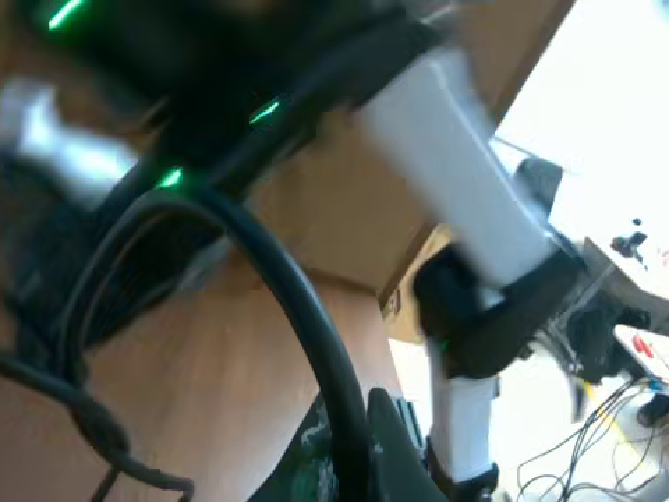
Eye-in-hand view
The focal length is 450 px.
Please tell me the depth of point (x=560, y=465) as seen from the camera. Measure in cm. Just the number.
211.9
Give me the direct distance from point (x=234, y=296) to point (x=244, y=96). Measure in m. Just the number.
0.662
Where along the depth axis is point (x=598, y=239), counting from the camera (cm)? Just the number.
279.3
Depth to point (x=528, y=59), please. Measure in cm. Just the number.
77.9
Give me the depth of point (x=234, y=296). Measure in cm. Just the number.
84.0
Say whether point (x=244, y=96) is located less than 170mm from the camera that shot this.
no
